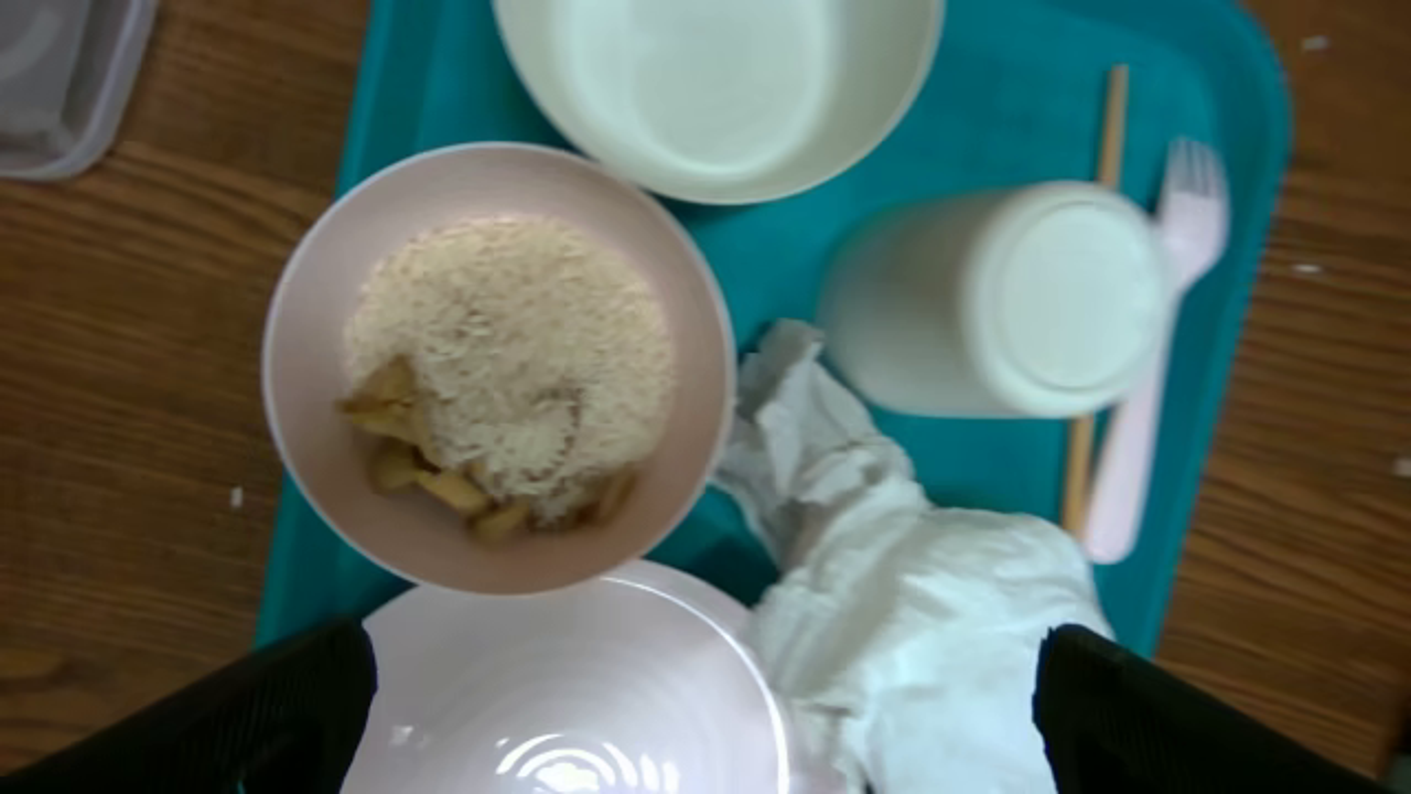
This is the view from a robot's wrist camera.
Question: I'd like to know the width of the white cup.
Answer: 5.4 cm

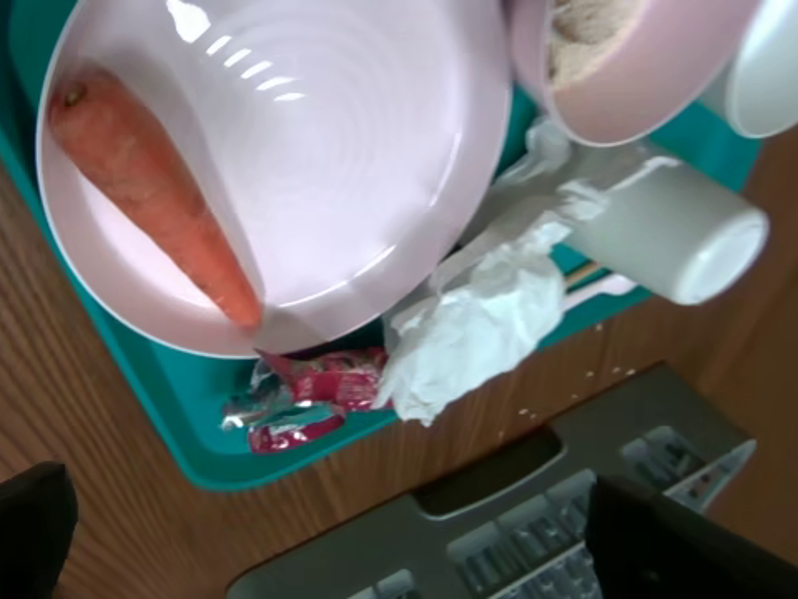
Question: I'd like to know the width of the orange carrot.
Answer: 2.5 cm

